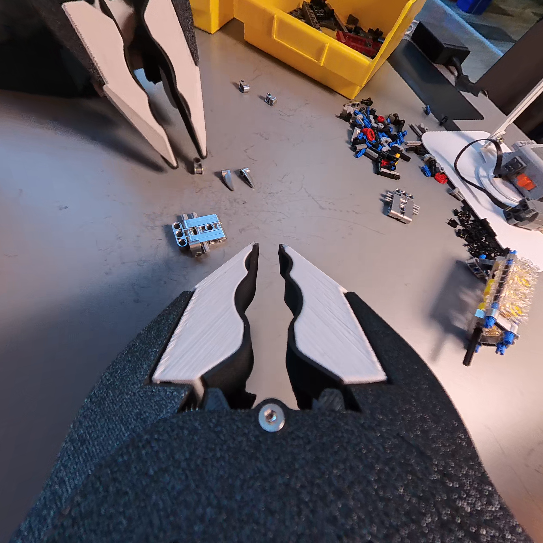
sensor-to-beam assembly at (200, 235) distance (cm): 18.4
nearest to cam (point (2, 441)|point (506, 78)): point (2, 441)
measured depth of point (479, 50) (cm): 263.7
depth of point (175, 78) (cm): 17.6
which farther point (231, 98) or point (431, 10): point (431, 10)
